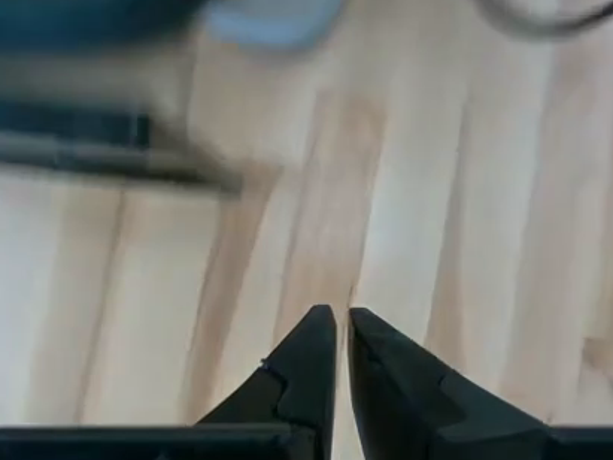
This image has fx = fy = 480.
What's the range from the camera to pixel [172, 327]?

27.1 centimeters

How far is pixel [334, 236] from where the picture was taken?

27.7 centimeters

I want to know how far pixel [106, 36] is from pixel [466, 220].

23.5 centimeters

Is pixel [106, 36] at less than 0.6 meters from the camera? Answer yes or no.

yes

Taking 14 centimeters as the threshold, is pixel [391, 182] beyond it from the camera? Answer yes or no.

yes

